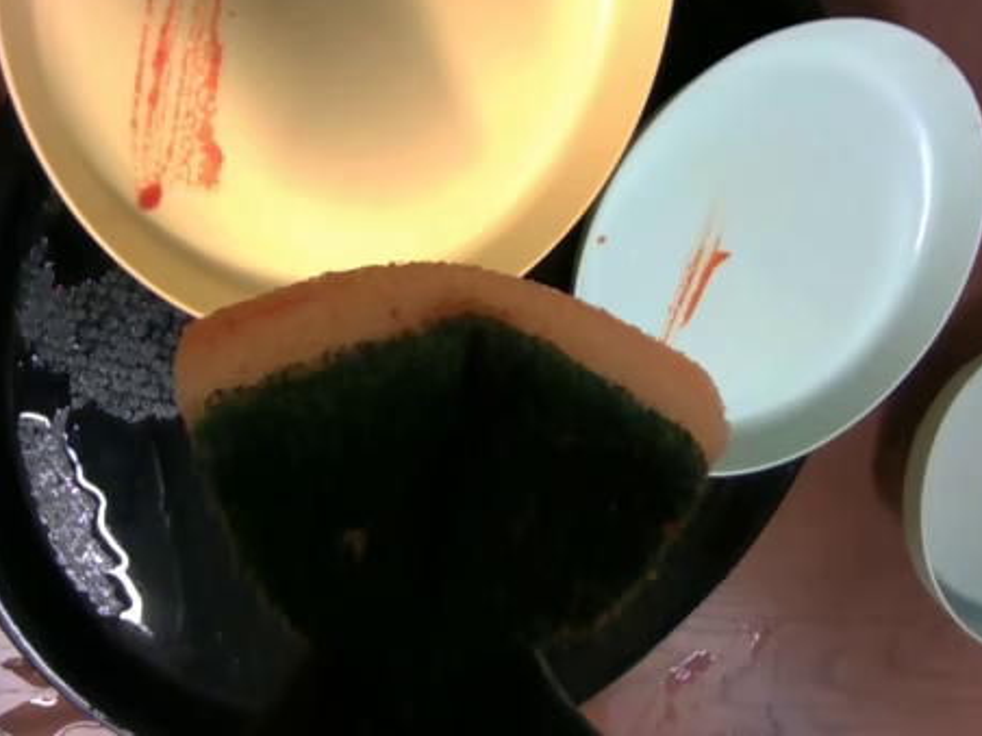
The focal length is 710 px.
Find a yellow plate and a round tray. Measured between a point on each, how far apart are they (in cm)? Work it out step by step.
Yellow plate: pixel (305, 113), depth ~ 19.9 cm
Round tray: pixel (124, 604), depth ~ 24.2 cm
Offset across the image ~ 17.0 cm
Depth offset = 24.2 - 19.9 = 4.3 cm
Total distance = sqrt(offset across the image**2 + depth offset**2) = sqrt(17.0**2 + 4.3**2) = 17.5 cm
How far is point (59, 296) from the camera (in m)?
0.201
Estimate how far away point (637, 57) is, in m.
0.220
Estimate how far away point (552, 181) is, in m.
0.230
